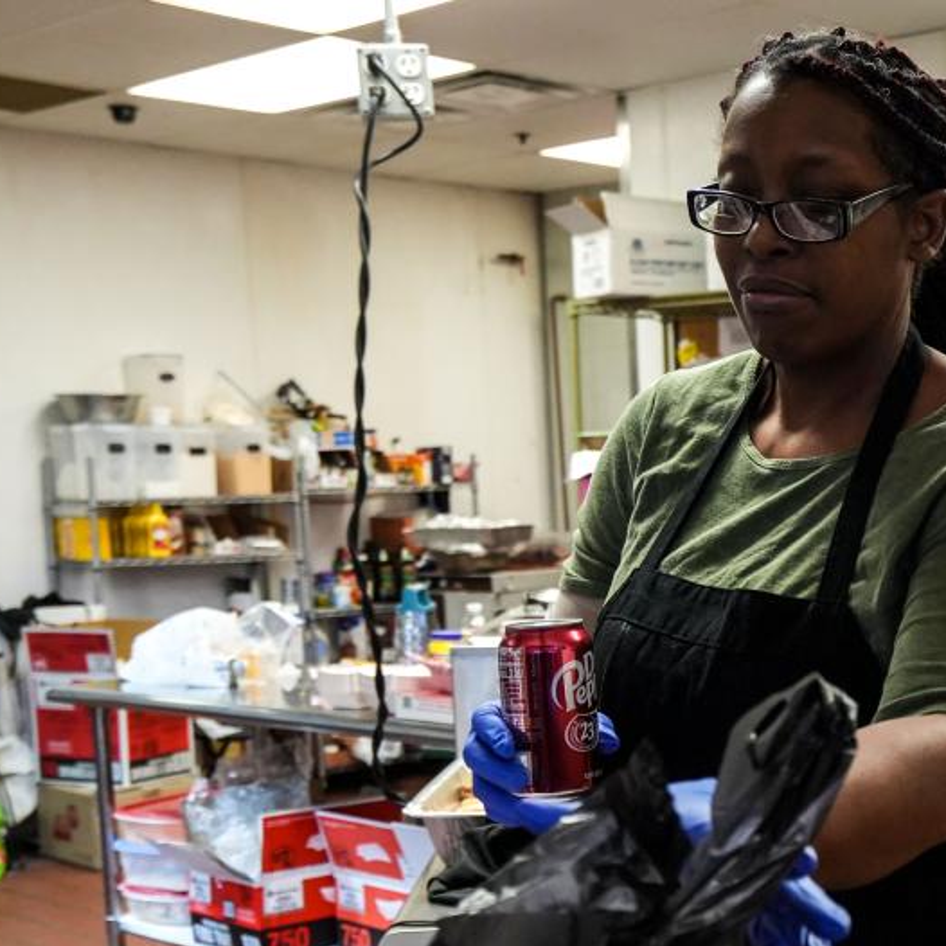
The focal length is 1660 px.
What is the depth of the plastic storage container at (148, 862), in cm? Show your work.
Edge pixels: (120, 860), (189, 869)
True size ≈ 19.1 cm
Apparent size = √((189 − 120)² + (869 − 860)²) = 70 px
Depth = focal length × true size / apparent size = 1660 × 19.1 / 70 = 452.9 cm
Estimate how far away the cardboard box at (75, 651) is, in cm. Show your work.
Edge pixels: (24, 651), (116, 652)
True size ≈ 37.9 cm
Apparent size = √((116 − 24)² + (652 − 651)²) = 92 px
Depth = focal length × true size / apparent size = 1660 × 37.9 / 92 = 683.8 cm
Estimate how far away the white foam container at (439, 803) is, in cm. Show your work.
Edge pixels: (406, 817), (467, 767)
True size ≈ 11.3 cm
Apparent size = √((467 − 406)² + (817 − 767)²) = 79 px
Depth = focal length × true size / apparent size = 1660 × 11.3 / 79 = 237.4 cm
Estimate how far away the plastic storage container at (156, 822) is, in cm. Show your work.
Edge pixels: (114, 818), (185, 818)
True size ≈ 19.0 cm
Apparent size = 185 − 114 = 71 px
Depth = focal length × true size / apparent size = 1660 × 19.0 / 71 = 444.2 cm
